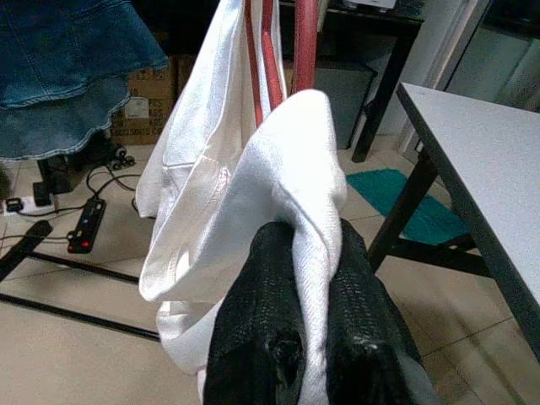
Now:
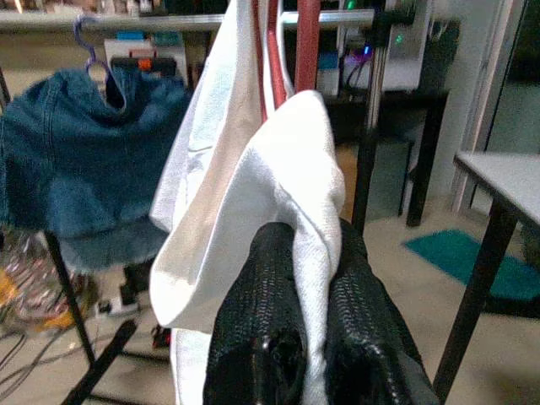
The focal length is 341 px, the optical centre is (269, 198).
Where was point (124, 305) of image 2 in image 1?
[38, 205]
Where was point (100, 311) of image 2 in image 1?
[9, 209]
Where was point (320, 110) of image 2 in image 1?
on the gripper
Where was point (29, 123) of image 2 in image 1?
out of view
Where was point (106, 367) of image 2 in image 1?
[12, 267]
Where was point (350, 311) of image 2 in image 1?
on the gripper
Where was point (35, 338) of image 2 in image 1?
out of view
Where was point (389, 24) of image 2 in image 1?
out of view
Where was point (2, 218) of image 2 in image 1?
out of view
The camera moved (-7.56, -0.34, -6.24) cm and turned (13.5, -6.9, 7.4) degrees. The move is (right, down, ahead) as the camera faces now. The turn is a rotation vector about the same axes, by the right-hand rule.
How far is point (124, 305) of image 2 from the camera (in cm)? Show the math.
In image 1: (38, 205)
Lens distortion: small
With the camera's turn undone = (38, 205) rotated by (-13.5, 6.9, -7.4) degrees = (93, 311)
Shift in x = 93 - 124 = -31 px
Pixels from centre = 93 - 269 = -176 px
Depth = (focal length × move right - pixels from centre × move ahead) / shift = (341 × (-7.56) - (-176) × (-6.24)) / (-31) = (-2577.96 - 1098.24) / (-31) = -3676.2 / (-31) = 118.6 cm
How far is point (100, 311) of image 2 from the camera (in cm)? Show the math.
In image 1: (9, 209)
Lens distortion: small
With the camera's turn undone = (9, 209) rotated by (-13.5, 6.9, -7.4) degrees = (67, 318)
Shift in x = 67 - 100 = -33 px
Pixels from centre = 67 - 269 = -202 px
Depth = (focal length × move right - pixels from centre × move ahead) / shift = (341 × (-7.56) - (-202) × (-6.24)) / (-33) = (-2577.96 - 1260.48) / (-33) = -3838.44 / (-33) = 116.3 cm
